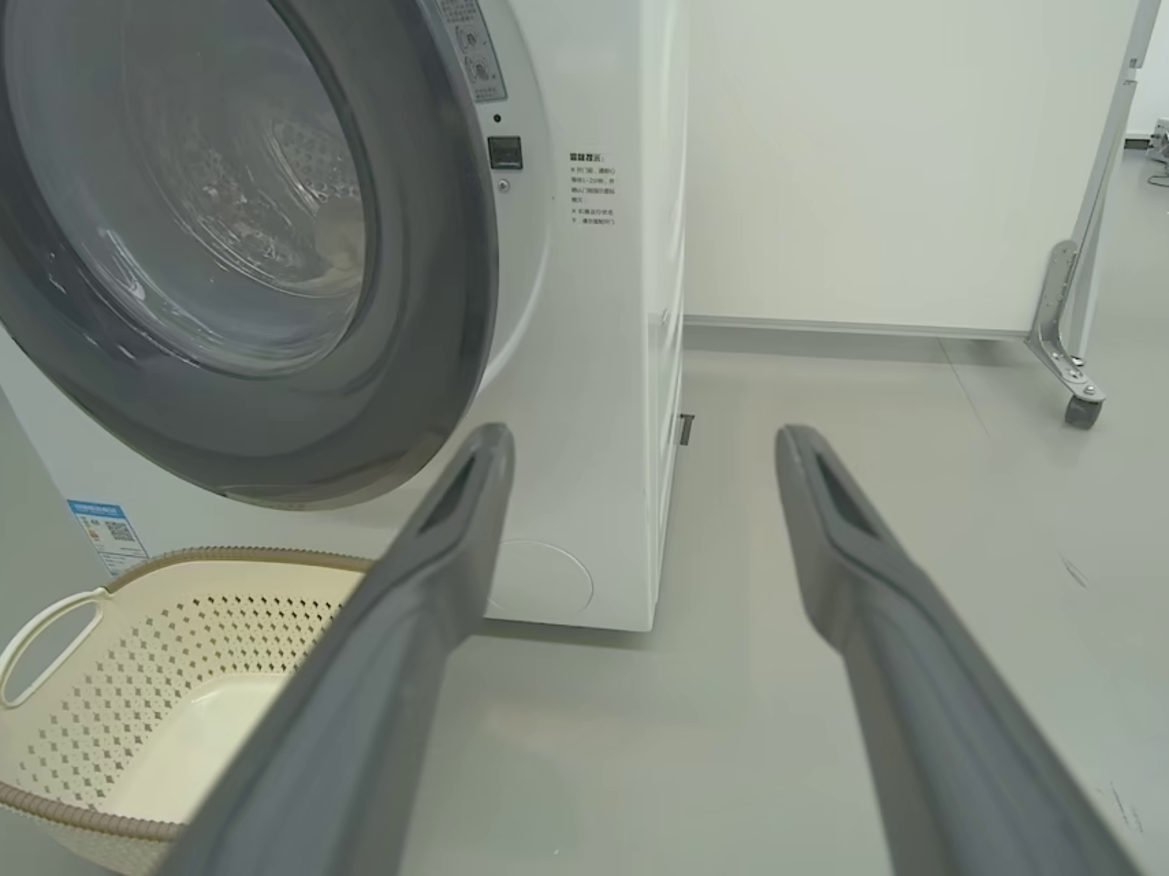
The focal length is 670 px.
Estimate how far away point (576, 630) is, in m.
0.68
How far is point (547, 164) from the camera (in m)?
0.42
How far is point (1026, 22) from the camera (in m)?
0.86
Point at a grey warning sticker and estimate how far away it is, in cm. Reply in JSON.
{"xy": [475, 30], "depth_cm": 39.5}
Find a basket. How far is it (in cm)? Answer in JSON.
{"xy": [99, 750], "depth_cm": 51.3}
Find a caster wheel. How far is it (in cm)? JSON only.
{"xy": [1083, 409], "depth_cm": 95.7}
